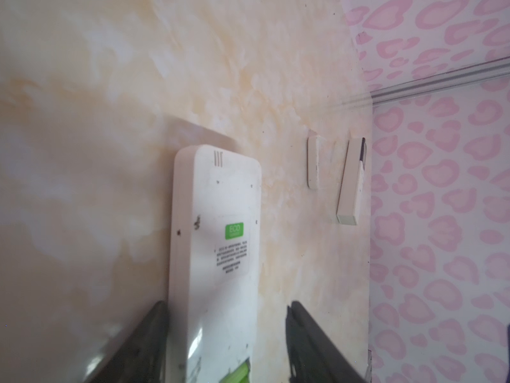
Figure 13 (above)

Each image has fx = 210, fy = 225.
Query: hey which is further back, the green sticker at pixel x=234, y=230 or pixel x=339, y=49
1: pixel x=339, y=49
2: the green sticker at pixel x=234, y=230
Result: 1
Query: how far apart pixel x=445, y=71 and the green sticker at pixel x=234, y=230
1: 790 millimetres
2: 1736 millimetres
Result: 1
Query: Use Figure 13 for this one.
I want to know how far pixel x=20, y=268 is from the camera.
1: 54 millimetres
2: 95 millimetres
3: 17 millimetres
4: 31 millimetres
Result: 1
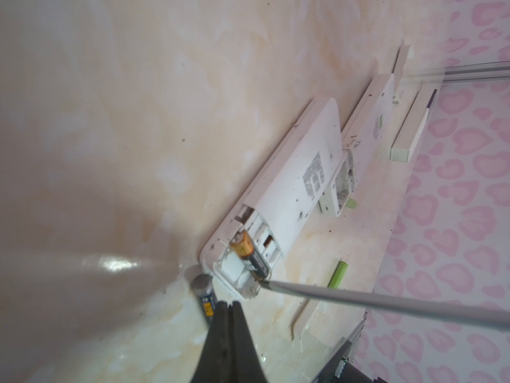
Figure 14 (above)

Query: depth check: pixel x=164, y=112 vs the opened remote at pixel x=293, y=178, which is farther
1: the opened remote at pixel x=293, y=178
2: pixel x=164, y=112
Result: 1
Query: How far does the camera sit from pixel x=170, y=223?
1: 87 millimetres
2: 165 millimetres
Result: 1
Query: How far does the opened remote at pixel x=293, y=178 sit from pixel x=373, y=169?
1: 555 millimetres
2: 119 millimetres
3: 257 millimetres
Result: 3
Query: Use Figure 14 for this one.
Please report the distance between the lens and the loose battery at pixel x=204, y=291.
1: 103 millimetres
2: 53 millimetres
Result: 1
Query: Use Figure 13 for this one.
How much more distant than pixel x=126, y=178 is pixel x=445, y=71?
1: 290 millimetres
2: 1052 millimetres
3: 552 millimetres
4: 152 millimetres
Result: 3
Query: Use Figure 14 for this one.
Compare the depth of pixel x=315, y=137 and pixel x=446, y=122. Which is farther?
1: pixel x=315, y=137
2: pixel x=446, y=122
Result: 2
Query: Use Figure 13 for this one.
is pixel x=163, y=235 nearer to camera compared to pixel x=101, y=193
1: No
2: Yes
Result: 1
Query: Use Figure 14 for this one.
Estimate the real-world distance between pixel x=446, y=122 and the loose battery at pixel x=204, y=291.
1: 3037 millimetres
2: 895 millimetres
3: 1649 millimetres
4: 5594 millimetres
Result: 2
